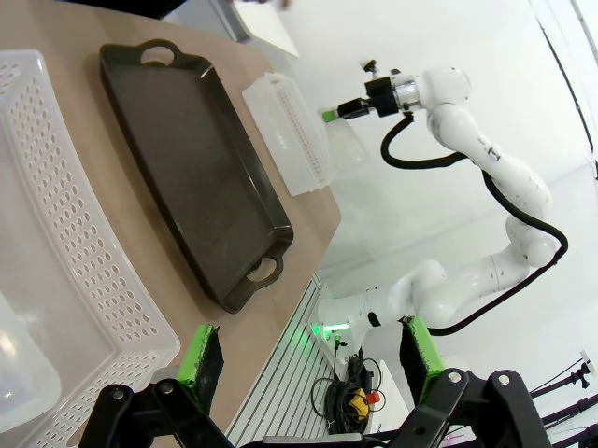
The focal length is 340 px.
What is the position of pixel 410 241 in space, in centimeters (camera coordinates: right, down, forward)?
(58.6, 6.6, 171.0)

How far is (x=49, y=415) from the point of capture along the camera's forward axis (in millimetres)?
191

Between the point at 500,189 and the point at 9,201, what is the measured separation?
84.0 centimetres

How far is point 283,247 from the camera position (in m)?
0.608

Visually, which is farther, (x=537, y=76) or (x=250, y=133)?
(x=537, y=76)

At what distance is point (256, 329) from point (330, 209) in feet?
1.905

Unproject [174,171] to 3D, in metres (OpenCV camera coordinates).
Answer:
(-0.171, -0.079, 0.441)

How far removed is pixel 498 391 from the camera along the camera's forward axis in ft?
0.281

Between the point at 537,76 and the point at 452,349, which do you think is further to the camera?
the point at 452,349

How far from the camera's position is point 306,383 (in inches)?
33.17

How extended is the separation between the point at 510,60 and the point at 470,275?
1113mm

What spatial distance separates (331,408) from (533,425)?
3.094 ft

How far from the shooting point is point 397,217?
1680 millimetres

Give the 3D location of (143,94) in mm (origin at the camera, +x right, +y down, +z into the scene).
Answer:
(-219, -189, 419)

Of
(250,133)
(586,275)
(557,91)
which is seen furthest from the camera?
(586,275)

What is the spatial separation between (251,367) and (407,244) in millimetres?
1418

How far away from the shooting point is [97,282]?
0.256m

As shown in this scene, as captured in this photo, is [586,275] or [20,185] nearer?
[20,185]

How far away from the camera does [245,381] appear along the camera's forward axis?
1.430 feet

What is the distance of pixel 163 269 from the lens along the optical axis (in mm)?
374

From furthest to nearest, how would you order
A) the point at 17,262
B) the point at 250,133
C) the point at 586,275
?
1. the point at 586,275
2. the point at 250,133
3. the point at 17,262

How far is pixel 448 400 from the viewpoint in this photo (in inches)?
3.33

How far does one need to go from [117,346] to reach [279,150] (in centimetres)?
56.4
